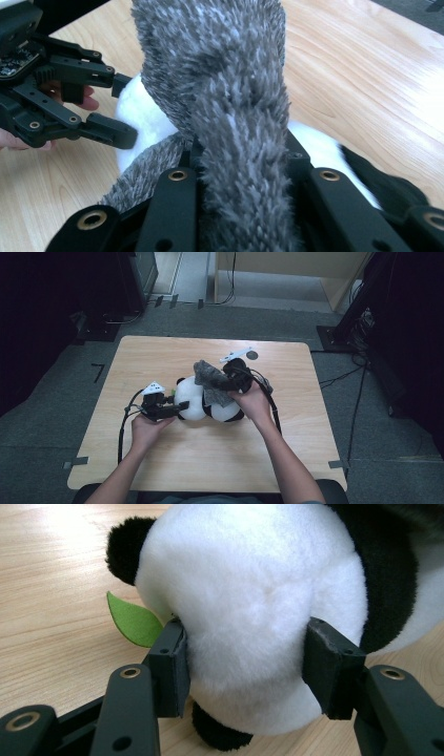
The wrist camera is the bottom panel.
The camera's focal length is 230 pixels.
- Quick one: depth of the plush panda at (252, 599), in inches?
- About 3.0 inches
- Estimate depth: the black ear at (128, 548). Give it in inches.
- About 3.9 inches
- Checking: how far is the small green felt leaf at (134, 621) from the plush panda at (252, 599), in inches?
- About 2.2 inches
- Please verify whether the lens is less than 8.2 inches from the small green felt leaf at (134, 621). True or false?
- True
